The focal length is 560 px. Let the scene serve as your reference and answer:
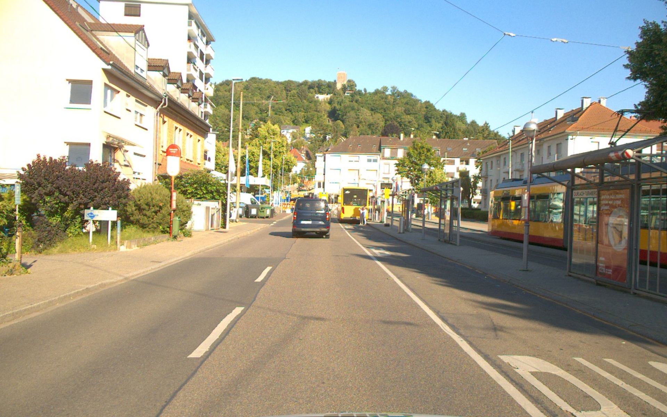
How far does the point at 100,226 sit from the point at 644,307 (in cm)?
1837

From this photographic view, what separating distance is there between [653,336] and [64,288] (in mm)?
9365

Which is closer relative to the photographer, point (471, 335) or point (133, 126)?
point (471, 335)

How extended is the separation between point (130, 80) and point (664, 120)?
2518 cm

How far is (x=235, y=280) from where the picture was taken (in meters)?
11.9

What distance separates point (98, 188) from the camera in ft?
60.3

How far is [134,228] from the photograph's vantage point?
2239cm

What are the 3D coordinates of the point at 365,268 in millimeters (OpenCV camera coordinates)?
(704, 1579, 14677)

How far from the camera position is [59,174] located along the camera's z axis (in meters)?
18.5

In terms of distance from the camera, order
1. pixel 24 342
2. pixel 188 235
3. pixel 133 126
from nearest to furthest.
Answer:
pixel 24 342 < pixel 188 235 < pixel 133 126

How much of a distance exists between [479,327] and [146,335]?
4324 millimetres

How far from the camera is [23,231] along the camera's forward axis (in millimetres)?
11632

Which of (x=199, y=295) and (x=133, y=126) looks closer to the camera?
(x=199, y=295)

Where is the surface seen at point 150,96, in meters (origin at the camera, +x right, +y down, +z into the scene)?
(-10.90, -5.97, 32.42)

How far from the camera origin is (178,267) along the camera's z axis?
14634 millimetres

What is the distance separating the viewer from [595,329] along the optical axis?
25.1 ft

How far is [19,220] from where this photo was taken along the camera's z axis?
37.7ft

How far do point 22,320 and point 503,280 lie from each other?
9897 millimetres

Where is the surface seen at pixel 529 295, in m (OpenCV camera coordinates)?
(3.70, 1.67, 10.91)

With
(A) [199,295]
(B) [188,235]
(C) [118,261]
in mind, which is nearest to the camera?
(A) [199,295]

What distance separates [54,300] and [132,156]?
897 inches

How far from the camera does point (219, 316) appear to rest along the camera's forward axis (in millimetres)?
7948

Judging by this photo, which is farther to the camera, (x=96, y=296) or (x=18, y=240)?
(x=18, y=240)
